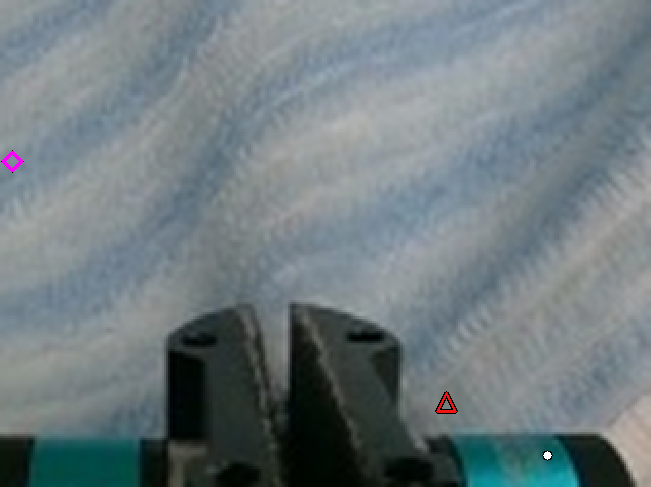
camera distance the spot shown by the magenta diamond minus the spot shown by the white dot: 5.4 cm
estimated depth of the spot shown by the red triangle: 11.8 cm
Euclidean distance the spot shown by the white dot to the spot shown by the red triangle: 3.7 cm
